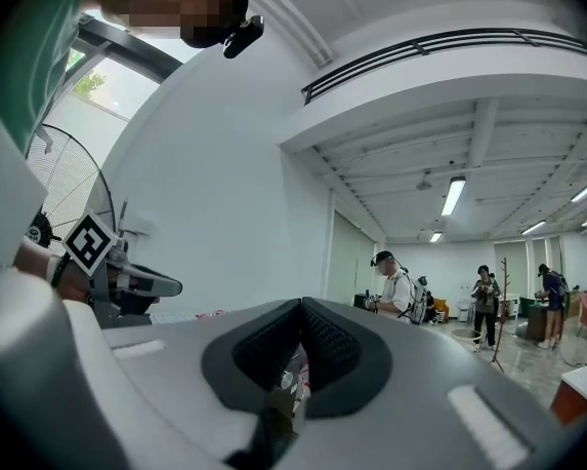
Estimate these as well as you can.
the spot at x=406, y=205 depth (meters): 2.61
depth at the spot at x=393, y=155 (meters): 1.54
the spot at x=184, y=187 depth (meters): 0.85
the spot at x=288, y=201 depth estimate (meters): 1.56
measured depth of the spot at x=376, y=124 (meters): 1.22
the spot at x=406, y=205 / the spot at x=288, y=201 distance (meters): 2.54
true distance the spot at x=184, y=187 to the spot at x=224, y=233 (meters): 0.41
